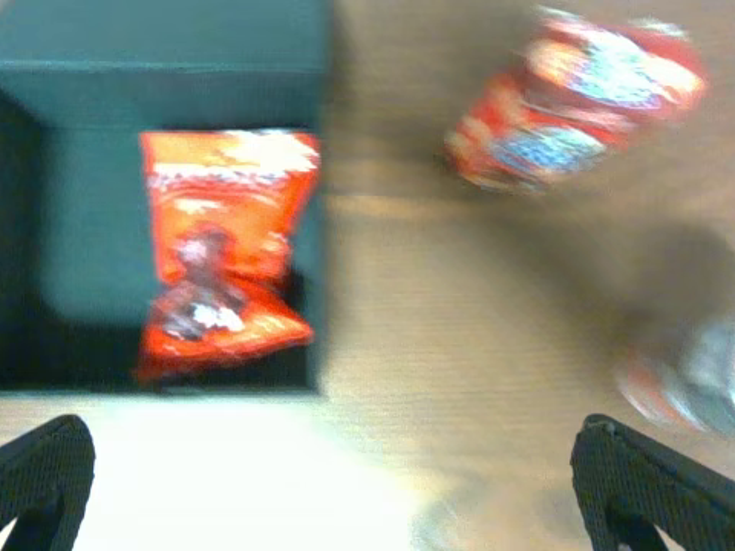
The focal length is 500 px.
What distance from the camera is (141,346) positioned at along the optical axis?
1.049 ft

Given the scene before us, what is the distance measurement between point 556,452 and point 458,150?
21.2 cm

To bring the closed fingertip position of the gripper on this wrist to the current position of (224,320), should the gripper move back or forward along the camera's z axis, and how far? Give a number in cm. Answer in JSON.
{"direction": "forward", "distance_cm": 19.2}

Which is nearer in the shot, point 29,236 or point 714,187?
point 29,236

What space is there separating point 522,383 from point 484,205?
126mm

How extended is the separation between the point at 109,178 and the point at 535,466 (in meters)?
0.35

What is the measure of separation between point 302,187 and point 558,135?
5.91 inches

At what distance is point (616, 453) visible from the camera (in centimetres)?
8.5

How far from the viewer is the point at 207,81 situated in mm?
277

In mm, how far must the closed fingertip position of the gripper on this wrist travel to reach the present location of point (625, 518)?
51

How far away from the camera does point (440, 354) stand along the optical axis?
344 millimetres

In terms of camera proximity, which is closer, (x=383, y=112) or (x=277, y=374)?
(x=277, y=374)

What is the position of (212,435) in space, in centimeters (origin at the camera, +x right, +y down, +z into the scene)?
(-10.3, 10.6, 32.2)

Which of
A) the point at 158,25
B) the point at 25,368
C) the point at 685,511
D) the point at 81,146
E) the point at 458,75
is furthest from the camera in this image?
the point at 458,75

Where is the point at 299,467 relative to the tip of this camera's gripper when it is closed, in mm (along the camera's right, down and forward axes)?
(-38, 92, 231)

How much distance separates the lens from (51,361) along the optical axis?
0.31 metres

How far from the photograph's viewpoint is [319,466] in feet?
1.07

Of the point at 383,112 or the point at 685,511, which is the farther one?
the point at 383,112

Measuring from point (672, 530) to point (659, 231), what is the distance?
35.0 centimetres

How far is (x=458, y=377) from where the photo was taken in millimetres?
344

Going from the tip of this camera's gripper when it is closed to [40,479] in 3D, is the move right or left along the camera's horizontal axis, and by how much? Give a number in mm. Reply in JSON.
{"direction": "left", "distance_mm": 46}

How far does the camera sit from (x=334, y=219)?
13.69 inches

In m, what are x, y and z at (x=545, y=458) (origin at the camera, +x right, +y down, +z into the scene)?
(0.119, 0.123, 0.343)

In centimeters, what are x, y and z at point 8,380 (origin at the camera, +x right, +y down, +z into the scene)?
(-22.2, 6.5, 28.9)

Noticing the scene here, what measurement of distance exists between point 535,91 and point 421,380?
0.20 metres

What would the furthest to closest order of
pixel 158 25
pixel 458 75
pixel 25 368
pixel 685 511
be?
pixel 458 75 > pixel 25 368 > pixel 158 25 > pixel 685 511

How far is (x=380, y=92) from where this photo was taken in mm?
362
